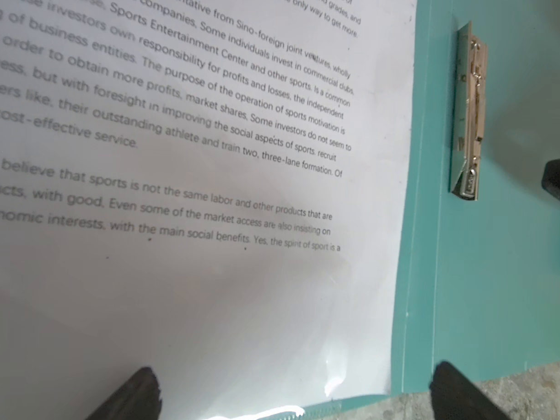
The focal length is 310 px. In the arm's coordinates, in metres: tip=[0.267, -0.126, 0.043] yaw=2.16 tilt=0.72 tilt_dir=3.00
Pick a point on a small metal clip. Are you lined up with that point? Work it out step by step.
Small metal clip: at (472, 59)
Spot straight below the gripper: (252, 346)
Gap right in the image ≈ 0.141 m
Gap up in the image ≈ 0.138 m
Image right, in the arm's axes = (cos(yaw), sin(yaw)) = (cos(2.16), sin(2.16)) = (-0.556, 0.831)
Image up, in the arm's axes = (-sin(yaw), cos(yaw)) = (-0.831, -0.556)
Move = gap right × image right + gap up × image up = 0.141 × (-0.556, 0.831) + 0.138 × (-0.831, -0.556) = (-0.193, 0.040) m
Target = tip + move = (0.267, -0.126) + (-0.193, 0.040) = (0.074, -0.086) m
Distance to move = √((-0.193)² + 0.040²) = 0.197 m
Lined up (within 0.02 m)? 0.197 ≥ 0.02, so no
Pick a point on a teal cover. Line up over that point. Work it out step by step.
Teal cover: at (493, 286)
Spot straight below the gripper: (252, 346)
Gap right in the image ≈ 0.174 m
Gap up in the image ≈ 0.004 m
Image right, in the arm's axes = (cos(yaw), sin(yaw)) = (cos(2.16), sin(2.16)) = (-0.556, 0.831)
Image up, in the arm's axes = (-sin(yaw), cos(yaw)) = (-0.831, -0.556)
Move = gap right × image right + gap up × image up = 0.174 × (-0.556, 0.831) + 0.004 × (-0.831, -0.556) = (-0.100, 0.142) m
Target = tip + move = (0.267, -0.126) + (-0.100, 0.142) = (0.167, 0.016) m
Distance to move = √((-0.100)² + 0.142²) = 0.174 m
Lined up already (within 0.02 m)? 0.174 ≥ 0.02, so no
